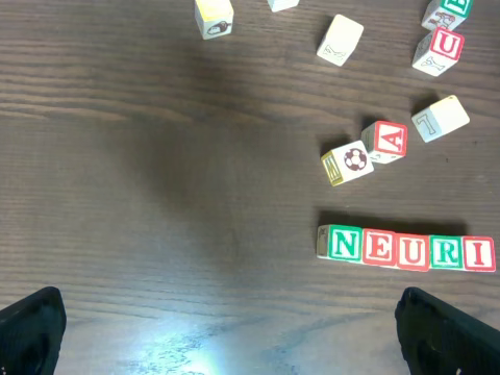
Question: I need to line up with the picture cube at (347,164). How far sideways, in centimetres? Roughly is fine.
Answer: 11 cm to the right.

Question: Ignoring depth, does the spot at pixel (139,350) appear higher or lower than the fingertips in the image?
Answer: Lower.

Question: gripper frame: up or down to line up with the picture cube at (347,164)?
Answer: Down.

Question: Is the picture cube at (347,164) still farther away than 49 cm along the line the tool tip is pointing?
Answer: No.

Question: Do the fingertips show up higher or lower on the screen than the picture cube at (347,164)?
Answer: Lower.

